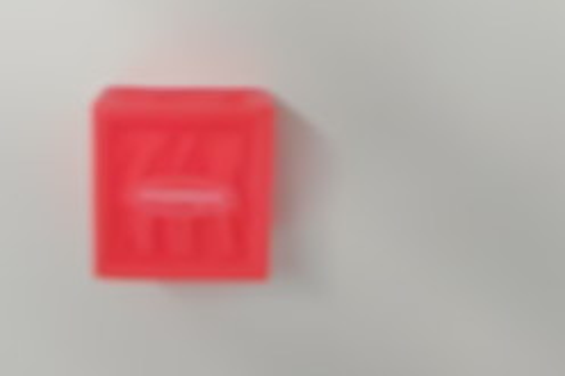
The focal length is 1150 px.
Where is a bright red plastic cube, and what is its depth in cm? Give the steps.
Position in the image: (185, 156)
Edges: (96, 184), (272, 184)
Size in pixels = 272 − 96 = 176 px
True size ≈ 5.3 cm
Depth = focal length × true size / size in pixels = 1150 × 5.3 / 176 = 34.6 cm
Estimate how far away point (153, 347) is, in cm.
41.8
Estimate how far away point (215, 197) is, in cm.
34.7
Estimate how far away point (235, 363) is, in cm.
42.0
